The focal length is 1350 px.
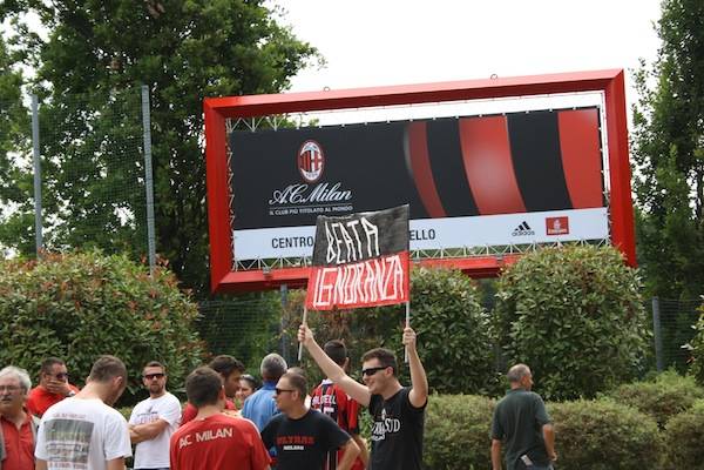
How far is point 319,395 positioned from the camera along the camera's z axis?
1125 centimetres

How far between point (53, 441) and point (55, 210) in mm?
17232

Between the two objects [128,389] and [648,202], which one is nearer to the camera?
[128,389]

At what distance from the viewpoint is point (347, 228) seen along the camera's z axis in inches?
439

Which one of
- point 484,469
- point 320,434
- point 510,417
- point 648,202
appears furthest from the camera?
point 648,202

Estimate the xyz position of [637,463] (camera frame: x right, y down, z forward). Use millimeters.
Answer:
(3443, 2750, 16250)

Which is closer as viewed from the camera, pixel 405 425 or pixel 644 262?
pixel 405 425

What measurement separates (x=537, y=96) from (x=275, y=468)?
1495cm

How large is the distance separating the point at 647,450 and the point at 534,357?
274 cm

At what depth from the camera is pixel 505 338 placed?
19.5 m

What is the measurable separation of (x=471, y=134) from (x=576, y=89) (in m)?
1.96

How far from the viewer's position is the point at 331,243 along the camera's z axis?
11258 millimetres

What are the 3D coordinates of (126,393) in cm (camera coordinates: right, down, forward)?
(-292, 204, 1741)

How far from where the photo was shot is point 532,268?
1897 cm

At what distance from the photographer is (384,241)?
10734mm

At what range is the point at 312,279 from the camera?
1131 centimetres

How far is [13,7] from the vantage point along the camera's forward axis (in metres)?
30.3

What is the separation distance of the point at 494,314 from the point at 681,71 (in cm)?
1050

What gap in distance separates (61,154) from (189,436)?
16.6 m

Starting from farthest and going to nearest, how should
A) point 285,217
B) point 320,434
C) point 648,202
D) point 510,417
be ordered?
1. point 648,202
2. point 285,217
3. point 510,417
4. point 320,434

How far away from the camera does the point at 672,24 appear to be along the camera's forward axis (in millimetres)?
27984

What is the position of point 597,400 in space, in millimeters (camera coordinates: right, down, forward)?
(3155, 2116, 17312)

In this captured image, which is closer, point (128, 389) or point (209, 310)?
point (128, 389)
